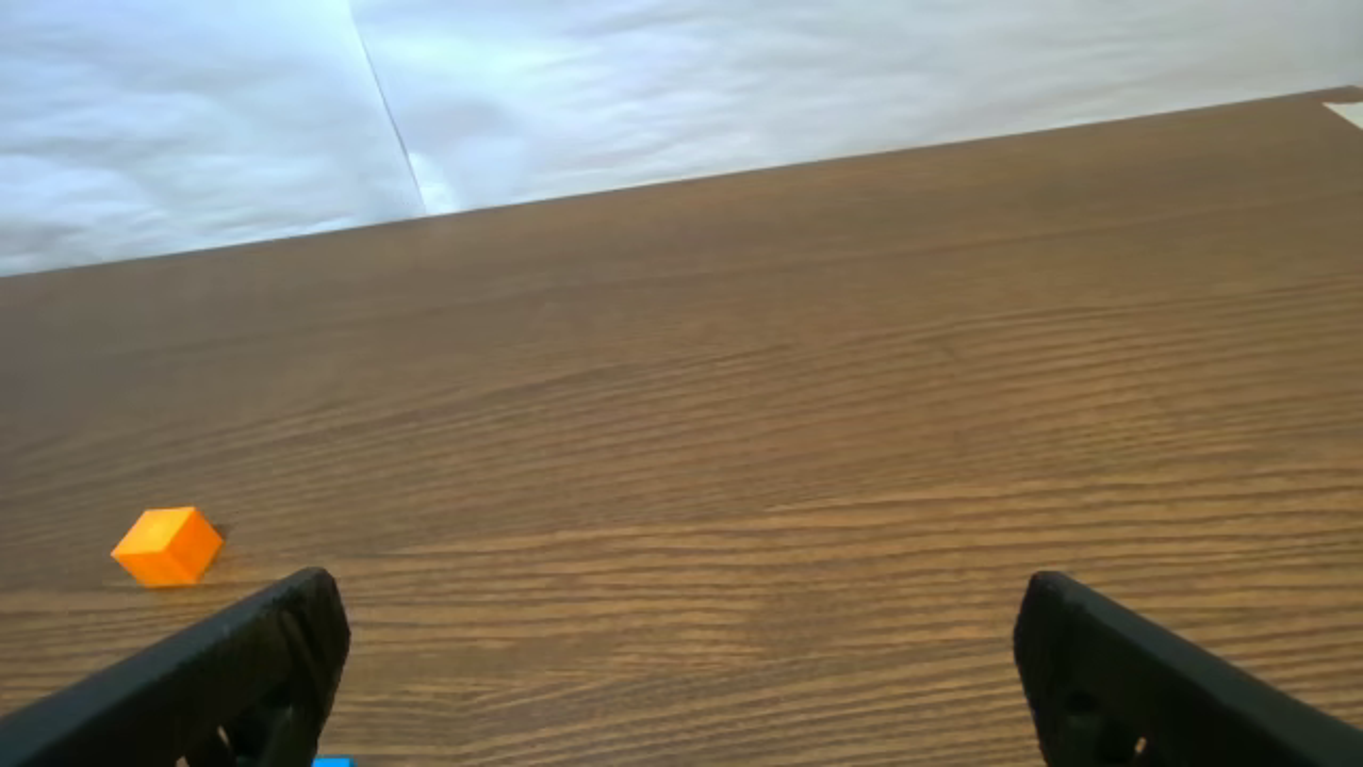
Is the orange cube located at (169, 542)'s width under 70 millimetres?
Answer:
Yes.
